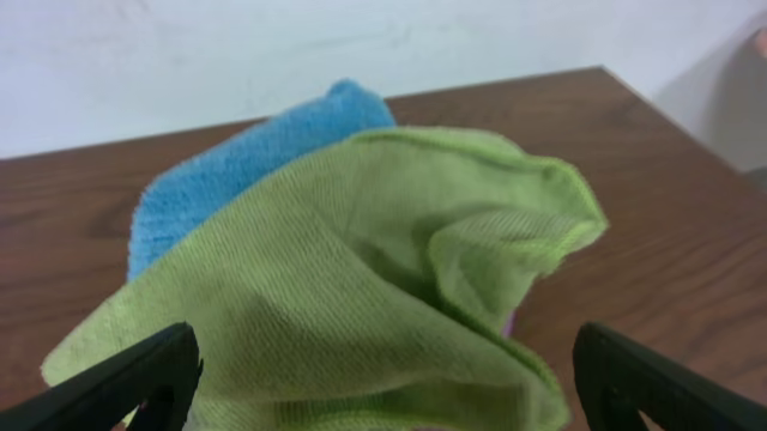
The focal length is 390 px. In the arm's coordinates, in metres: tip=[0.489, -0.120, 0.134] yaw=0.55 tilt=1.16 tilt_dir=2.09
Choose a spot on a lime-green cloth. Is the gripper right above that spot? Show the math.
Lime-green cloth: at (387, 359)
Spot straight below the gripper: (369, 414)
Offset right in the image: about 0.004 m
Offset up in the image: about 0.013 m
Image right, in the arm's axes = (cos(yaw), sin(yaw)) = (cos(0.55), sin(0.55)) = (0.853, 0.523)
Image up, in the arm's axes = (-sin(yaw), cos(yaw)) = (-0.523, 0.853)
Move = offset right * image right + offset up * image up = 0.004 * (0.853, 0.523) + 0.013 * (-0.523, 0.853) = (-0.003, 0.013) m
New position = tip + move = (0.489, -0.120) + (-0.003, 0.013) = (0.486, -0.107) m
Distance to move = sqrt((-0.003)^2 + 0.013^2) = 0.013 m
Lined up (within 0.02 m)? 0.013 < 0.02, so yes
